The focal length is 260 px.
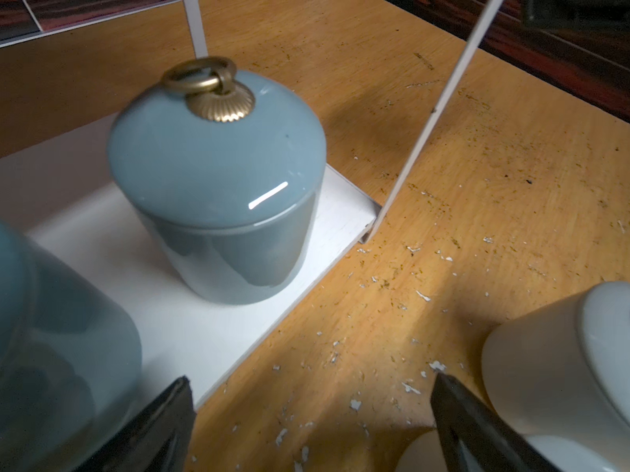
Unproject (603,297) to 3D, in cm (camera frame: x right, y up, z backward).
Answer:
(13.4, -2.7, -12.5)

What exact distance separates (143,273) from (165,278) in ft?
0.038

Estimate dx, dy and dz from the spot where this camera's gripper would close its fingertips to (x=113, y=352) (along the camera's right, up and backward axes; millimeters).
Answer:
(-74, 11, -2)

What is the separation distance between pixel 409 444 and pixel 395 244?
12.6 cm

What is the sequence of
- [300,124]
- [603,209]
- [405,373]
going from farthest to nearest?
[603,209] > [405,373] > [300,124]

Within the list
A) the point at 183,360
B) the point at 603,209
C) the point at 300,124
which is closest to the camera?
the point at 300,124

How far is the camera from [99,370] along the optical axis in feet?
0.280

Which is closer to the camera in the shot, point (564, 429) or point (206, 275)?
point (206, 275)

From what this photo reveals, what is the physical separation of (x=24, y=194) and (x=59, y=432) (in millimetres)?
145

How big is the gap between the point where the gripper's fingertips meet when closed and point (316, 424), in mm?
74

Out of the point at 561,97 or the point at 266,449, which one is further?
the point at 561,97

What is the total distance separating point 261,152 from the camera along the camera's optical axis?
0.079 metres

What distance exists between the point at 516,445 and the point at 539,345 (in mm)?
105

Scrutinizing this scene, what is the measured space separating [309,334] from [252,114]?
0.133 meters

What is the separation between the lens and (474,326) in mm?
195

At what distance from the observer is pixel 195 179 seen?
0.075 meters

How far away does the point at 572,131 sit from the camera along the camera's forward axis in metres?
0.350

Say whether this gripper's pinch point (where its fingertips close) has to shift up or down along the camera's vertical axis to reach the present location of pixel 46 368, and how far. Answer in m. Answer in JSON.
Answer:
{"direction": "up", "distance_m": 0.020}

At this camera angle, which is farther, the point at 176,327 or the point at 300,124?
the point at 176,327

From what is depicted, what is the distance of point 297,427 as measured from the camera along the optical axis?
14.8 cm

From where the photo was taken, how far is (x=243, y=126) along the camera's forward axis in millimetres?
81

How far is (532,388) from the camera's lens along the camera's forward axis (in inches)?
5.47

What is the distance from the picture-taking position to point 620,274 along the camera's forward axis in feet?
0.790

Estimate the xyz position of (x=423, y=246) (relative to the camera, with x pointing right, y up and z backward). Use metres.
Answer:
(0.090, -0.008, -0.224)

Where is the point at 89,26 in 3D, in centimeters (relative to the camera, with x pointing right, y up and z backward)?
(-26.2, 22.7, -30.4)

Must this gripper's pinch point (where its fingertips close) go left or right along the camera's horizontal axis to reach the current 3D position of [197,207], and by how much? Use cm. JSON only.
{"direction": "left", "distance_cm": 3.2}

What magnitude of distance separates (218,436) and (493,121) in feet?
1.340
